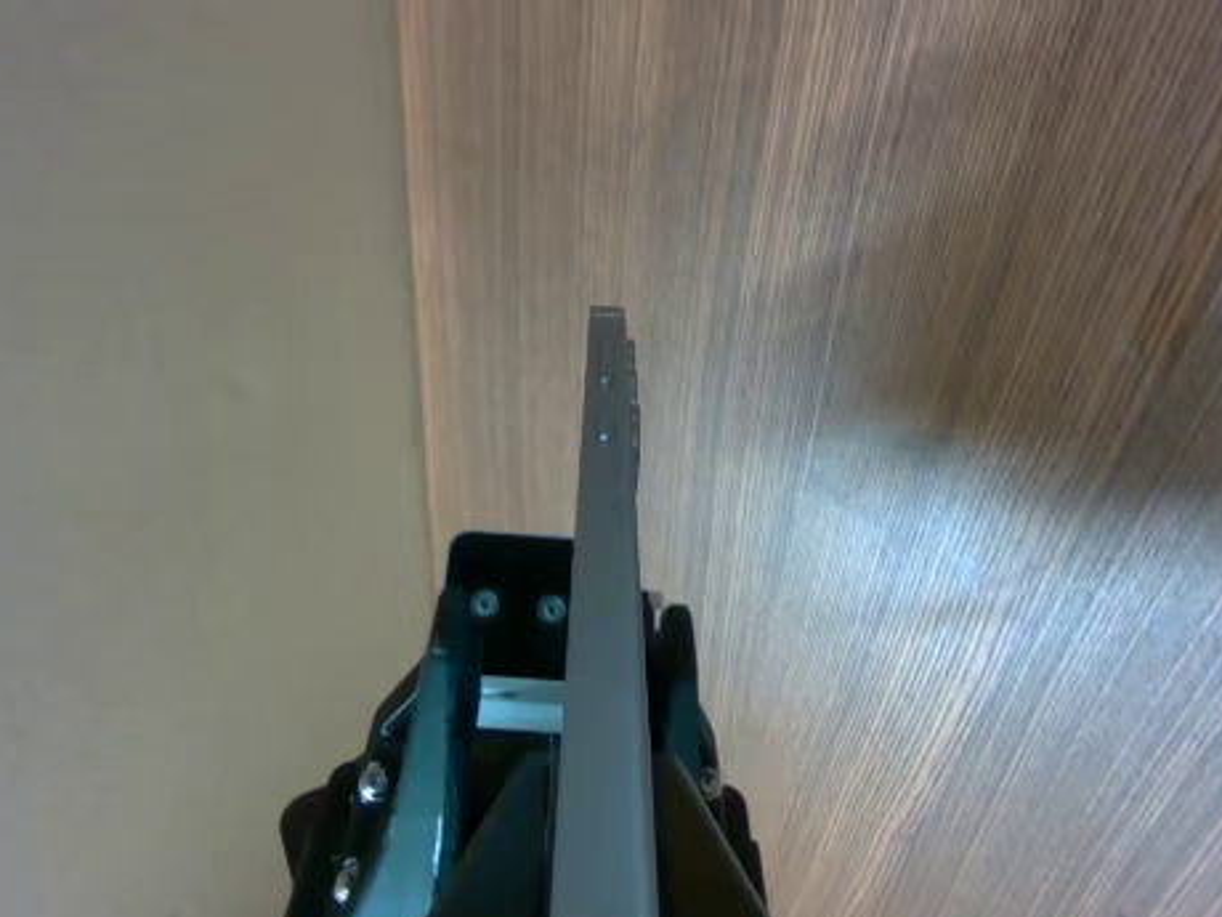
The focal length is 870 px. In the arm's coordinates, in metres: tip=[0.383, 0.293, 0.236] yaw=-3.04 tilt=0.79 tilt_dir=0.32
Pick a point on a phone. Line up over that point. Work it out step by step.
Phone: pixel (609, 612)
Spot straight below the gripper: (1214, 262)
Offset right in the image ≈ -0.010 m
Offset up in the image ≈ 0.014 m (measured in the arm's xy plane; from this camera angle, the point appears below the landing spot)
Image right, in the arm's axes = (cos(yaw), sin(yaw)) = (cos(-3.04), sin(-3.04)) = (-0.995, -0.101)
Image up, in the arm's axes = (-sin(yaw), cos(yaw)) = (0.101, -0.995)
Move = offset right × image right + offset up × image up = -0.010 × (-0.995, -0.101) + 0.014 × (0.101, -0.995) = (0.011, -0.013) m
New position = tip + move = (0.383, 0.293) + (0.011, -0.013) = (0.394, 0.280) m
Distance to move = √(0.011² + (-0.013)²) = 0.017 m
Already lined up (within 0.02 m)? 0.017 < 0.02, so yes
